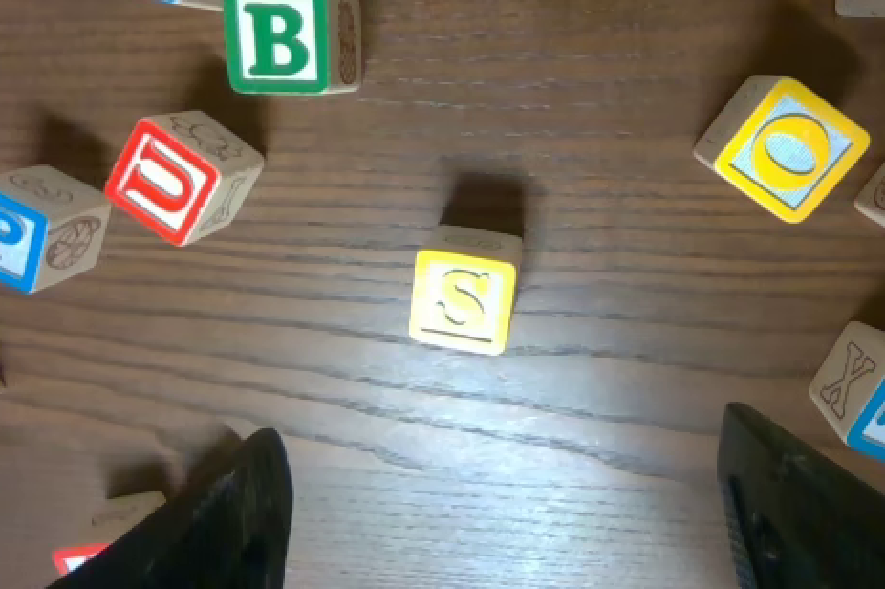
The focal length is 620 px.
If the blue-edged block at (4, 226) got shoved away from the yellow cube at (782, 146), would it move to the right from the camera's view?
Answer:
no
Horizontally in the camera view, the space between the yellow cube at (782, 146) and the blue-edged block at (4, 226) lies on which side of the yellow cube at (782, 146), right or left?
Answer:
left
